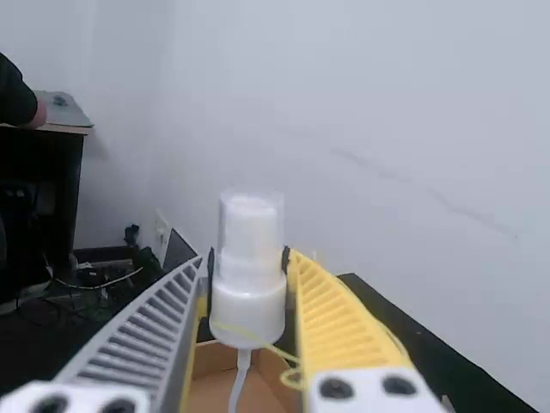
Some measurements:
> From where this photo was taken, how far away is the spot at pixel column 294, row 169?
29.3 in
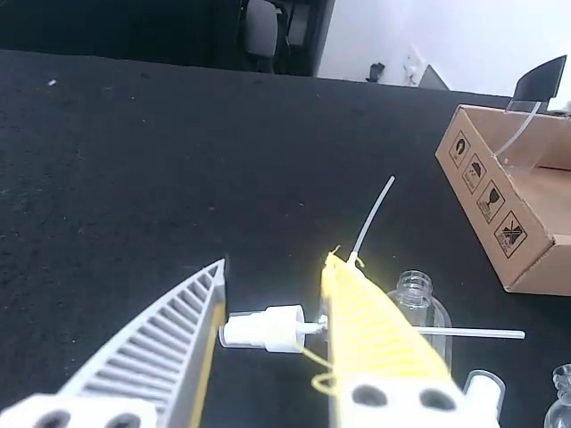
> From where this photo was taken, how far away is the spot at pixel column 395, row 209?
13.5 in
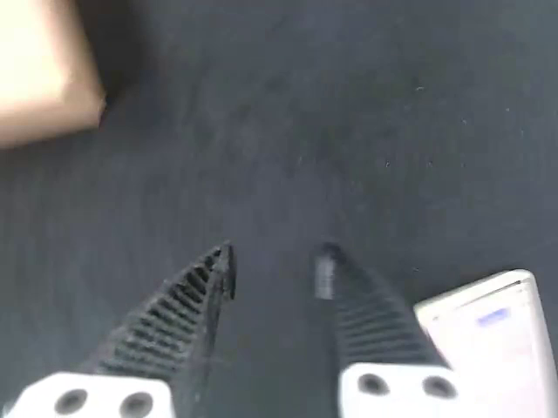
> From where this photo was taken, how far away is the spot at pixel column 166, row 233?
8.0 in
